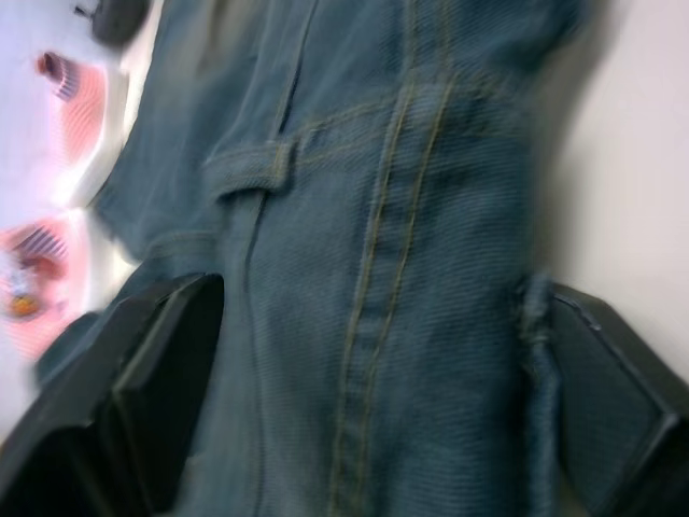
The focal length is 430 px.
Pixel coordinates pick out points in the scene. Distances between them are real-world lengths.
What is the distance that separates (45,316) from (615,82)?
1.160ft

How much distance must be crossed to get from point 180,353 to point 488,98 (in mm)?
75

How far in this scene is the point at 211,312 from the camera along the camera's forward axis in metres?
0.093

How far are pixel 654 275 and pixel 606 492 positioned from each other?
0.144ft

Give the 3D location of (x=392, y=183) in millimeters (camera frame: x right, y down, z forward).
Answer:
(10, -15, 86)

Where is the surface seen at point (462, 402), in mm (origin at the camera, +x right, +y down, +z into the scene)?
(22, 26, 76)

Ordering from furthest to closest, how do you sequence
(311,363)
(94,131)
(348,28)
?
(94,131) > (348,28) > (311,363)

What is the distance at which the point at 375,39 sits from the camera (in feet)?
0.351

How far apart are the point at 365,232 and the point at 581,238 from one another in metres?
0.049

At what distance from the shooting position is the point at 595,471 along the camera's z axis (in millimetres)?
66

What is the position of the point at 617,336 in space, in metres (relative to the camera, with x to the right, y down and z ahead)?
(0.044, 0.013, 0.067)

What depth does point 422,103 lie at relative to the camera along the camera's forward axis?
8.5 cm

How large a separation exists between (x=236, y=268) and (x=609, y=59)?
0.357 ft

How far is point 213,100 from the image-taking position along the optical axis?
0.665ft

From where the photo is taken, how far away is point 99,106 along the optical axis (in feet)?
1.179

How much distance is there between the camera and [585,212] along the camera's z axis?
0.093m

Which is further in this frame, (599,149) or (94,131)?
(94,131)

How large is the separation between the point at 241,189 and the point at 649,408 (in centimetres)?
10.7

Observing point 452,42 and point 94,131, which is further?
point 94,131

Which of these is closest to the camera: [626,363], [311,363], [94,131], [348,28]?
[626,363]

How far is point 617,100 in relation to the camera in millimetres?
92

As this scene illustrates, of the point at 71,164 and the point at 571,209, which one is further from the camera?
the point at 71,164

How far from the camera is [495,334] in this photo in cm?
7.6
